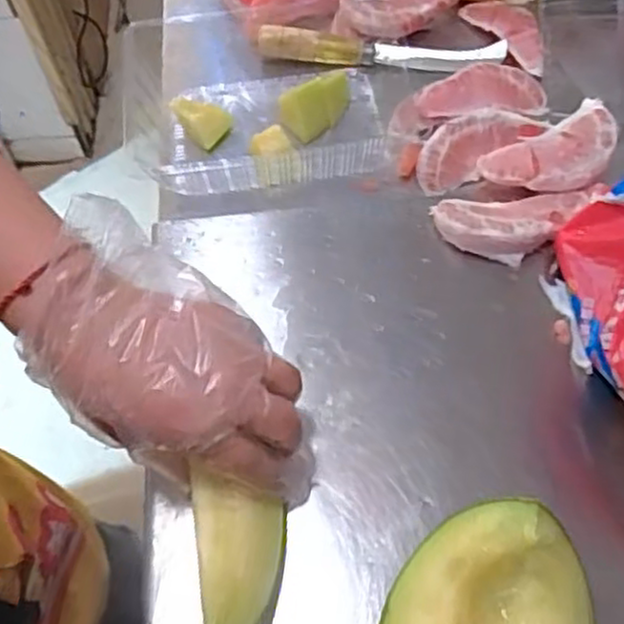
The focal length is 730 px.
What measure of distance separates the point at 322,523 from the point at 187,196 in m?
0.252

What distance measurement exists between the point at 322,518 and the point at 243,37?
399 millimetres

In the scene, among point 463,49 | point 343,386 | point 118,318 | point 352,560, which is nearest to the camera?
point 118,318

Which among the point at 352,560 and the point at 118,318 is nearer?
the point at 118,318

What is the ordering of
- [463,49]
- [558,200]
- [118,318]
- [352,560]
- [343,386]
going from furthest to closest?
[463,49]
[558,200]
[343,386]
[352,560]
[118,318]

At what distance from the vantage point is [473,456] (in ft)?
1.409

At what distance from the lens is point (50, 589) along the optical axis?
0.666m

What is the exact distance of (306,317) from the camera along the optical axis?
47.8 centimetres

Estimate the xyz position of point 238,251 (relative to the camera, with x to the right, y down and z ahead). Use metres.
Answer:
(-0.052, -0.043, 0.509)

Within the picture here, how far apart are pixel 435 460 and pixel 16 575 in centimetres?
34.5

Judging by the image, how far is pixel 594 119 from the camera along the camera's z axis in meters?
0.514

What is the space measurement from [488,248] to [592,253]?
0.217 feet

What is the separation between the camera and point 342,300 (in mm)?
484

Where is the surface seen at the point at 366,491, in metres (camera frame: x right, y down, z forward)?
(0.031, 0.101, 0.420)

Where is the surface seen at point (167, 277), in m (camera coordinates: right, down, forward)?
(-0.072, -0.018, 0.364)

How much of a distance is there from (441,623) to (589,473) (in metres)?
0.143

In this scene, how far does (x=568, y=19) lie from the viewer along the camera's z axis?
0.580m

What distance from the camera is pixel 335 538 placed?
412 mm

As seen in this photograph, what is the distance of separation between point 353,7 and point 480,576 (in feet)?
1.469

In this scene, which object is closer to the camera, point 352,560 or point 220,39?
point 352,560

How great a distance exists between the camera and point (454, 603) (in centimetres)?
34.5

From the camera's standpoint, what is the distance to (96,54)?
1638mm

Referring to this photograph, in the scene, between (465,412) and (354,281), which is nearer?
(465,412)
